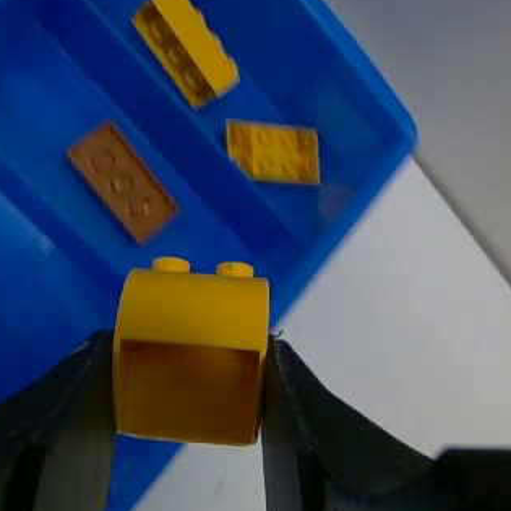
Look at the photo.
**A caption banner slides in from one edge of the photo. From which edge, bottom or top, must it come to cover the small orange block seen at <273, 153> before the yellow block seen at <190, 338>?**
top

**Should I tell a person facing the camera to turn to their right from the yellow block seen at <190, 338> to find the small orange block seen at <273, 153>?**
no

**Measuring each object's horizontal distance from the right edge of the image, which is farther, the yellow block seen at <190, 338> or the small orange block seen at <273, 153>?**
the yellow block

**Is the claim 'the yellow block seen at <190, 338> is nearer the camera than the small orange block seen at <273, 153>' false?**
no

